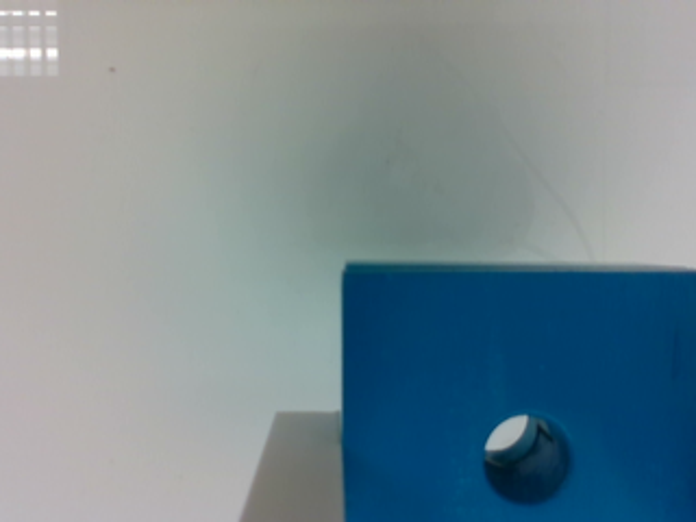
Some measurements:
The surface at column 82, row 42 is 0 millimeters above the table.
